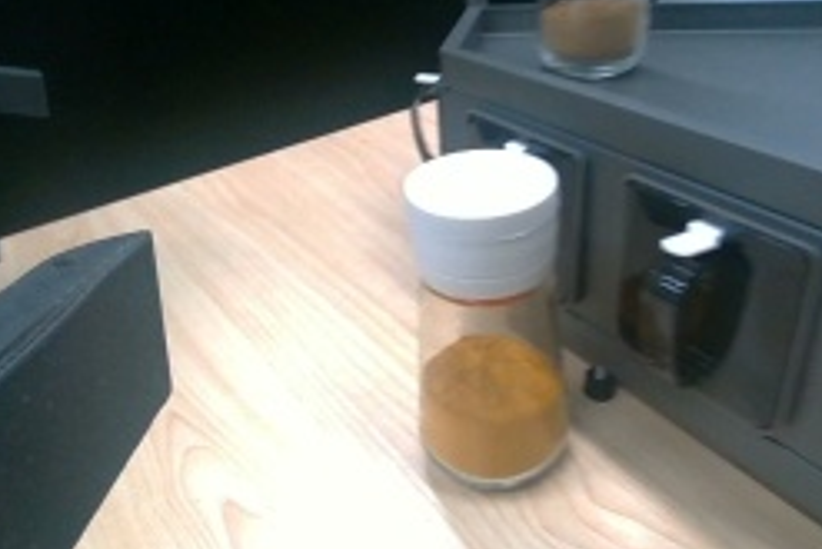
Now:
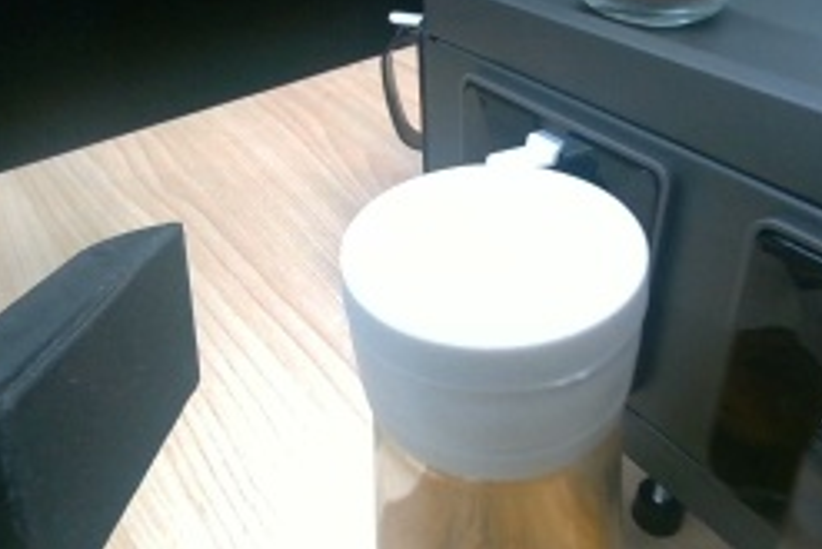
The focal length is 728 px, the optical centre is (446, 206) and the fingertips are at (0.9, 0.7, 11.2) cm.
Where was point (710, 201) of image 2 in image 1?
[607, 172]
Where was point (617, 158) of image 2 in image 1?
[556, 152]
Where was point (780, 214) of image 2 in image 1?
[637, 172]
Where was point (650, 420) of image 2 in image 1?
[586, 319]
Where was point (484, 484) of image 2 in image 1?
[479, 302]
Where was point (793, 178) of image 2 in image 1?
[650, 155]
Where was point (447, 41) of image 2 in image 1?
[456, 91]
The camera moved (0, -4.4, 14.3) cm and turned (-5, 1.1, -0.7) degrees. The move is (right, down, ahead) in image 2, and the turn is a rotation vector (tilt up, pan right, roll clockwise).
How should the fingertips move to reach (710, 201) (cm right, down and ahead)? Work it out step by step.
Same point in image 1: (607, 172)
Lens distortion: small
Corrected for the turn = (607, 172) rotated by (5, -1.1, 0.7) degrees = (594, 110)
Disparity in x = 594 - 710 = -116 px
Pixels from centre = 594 - 446 = 148 px
Depth = (focal length * move right - pixels from centre * move ahead) / disparity = (728 * 0 - 148 * 14.3) / (-116) = (0 - 2116.4) / (-116) = -2116.4 / (-116) = 18.2 cm
Right of the camera = (x - centre x) * depth / focal length = (710 - 446) * 18.2 / 728 = 6.6 cm
Down from the camera = (y - centre y) * depth / focal length = (201 - 206) * 18.2 / 728 = -0.1 cm
Offset = (right, down, depth) - fingertips = (6.6, -0.1, 18.2) - (0.9, 0.7, 11.2) = (5.7, -0.8, 7.0) cm
Is that point where the fingertips would close? no
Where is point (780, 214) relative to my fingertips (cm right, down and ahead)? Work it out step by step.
Same point in image 1: (637, 172)
Lens distortion: small
Corrected for the turn = (637, 172) rotated by (5, -1.1, 0.7) degrees = (624, 110)
Disparity in x = 624 - 780 = -156 px
Pixels from centre = 624 - 446 = 178 px
Depth = (focal length * move right - pixels from centre * move ahead) / disparity = (728 * 0 - 178 * 14.3) / (-156) = (0 - 2545.4) / (-156) = -2545.4 / (-156) = 16.3 cm
Right of the camera = (x - centre x) * depth / focal length = (780 - 446) * 16.3 / 728 = 7.5 cm
Down from the camera = (y - centre y) * depth / focal length = (214 - 206) * 16.3 / 728 = 0.2 cm
Offset = (right, down, depth) - fingertips = (7.5, 0.2, 16.3) - (0.9, 0.7, 11.2) = (6.6, -0.5, 5.1) cm
Is that point where the fingertips would close? no
